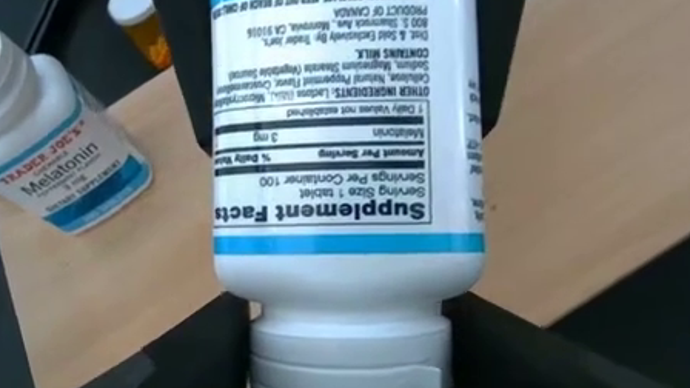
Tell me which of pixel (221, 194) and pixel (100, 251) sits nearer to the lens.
Pixel (221, 194).
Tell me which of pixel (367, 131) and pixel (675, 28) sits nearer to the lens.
Pixel (367, 131).
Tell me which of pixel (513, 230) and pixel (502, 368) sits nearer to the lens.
Pixel (502, 368).
